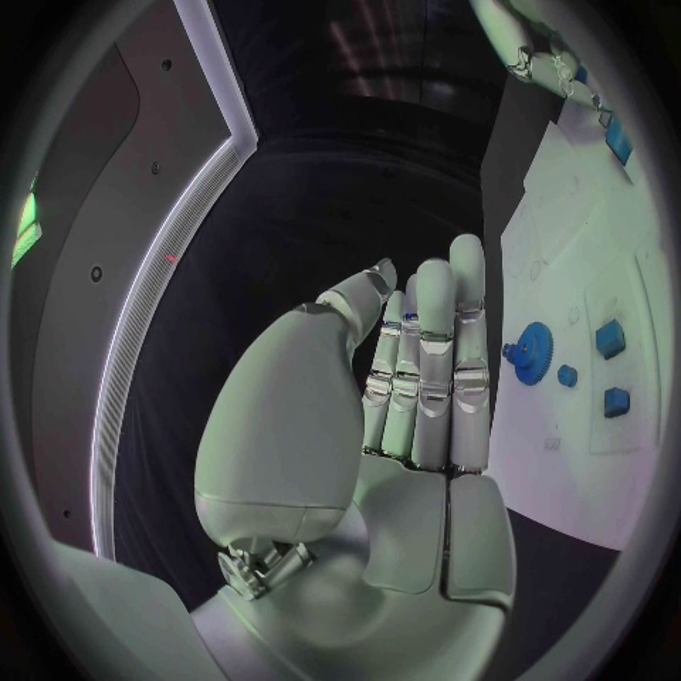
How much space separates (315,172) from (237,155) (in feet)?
3.262

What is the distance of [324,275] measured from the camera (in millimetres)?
757

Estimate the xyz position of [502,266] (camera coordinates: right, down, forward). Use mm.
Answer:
(290, -109, 267)

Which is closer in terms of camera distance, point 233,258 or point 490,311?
point 490,311

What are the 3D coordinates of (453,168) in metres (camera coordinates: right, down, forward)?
(0.645, -0.809, 0.841)

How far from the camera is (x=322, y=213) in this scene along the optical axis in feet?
2.858

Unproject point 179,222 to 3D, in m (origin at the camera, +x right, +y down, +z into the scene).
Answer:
(-1.178, -0.690, 0.993)

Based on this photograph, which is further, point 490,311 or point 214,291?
point 214,291

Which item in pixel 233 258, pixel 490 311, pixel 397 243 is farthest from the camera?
pixel 233 258

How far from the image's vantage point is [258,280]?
2.715ft

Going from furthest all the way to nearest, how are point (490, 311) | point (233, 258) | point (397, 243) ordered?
1. point (233, 258)
2. point (397, 243)
3. point (490, 311)

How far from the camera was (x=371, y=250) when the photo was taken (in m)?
0.749

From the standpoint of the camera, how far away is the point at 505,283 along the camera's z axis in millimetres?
250

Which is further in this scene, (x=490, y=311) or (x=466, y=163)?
(x=466, y=163)

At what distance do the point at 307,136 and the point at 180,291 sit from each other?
52.41 inches

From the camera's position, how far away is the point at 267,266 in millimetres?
842

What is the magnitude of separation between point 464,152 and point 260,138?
181.4cm

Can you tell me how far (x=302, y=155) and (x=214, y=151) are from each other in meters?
0.822

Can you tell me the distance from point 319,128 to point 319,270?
1199 mm

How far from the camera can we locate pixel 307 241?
83.3 cm

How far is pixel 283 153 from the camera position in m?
1.201

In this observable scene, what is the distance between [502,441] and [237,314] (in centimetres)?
94.2

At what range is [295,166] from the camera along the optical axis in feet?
3.541
